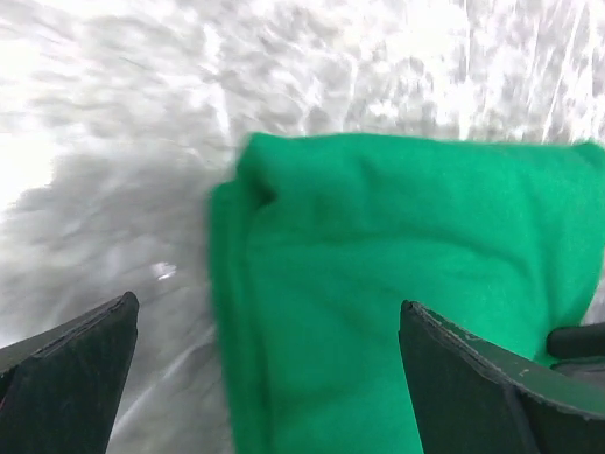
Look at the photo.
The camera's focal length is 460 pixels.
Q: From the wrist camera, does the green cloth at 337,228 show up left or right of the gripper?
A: Right for the green cloth at 337,228.
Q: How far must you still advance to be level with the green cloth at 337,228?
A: Roughly 1.7 in.
